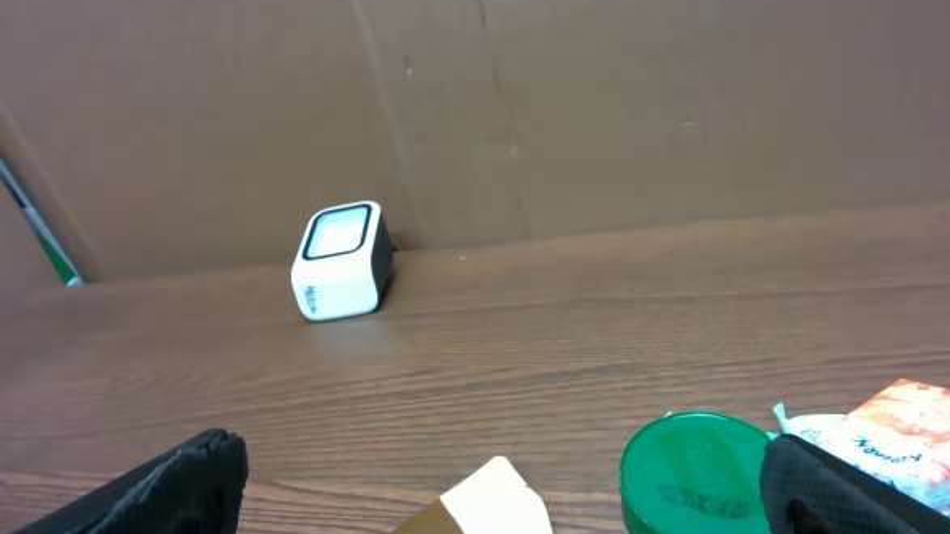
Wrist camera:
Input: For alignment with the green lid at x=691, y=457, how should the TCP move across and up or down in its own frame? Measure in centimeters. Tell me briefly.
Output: Move 7.0cm right and 8.3cm down.
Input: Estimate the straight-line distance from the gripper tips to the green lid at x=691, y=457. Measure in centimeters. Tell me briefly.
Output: Around 13.9cm, I'd say.
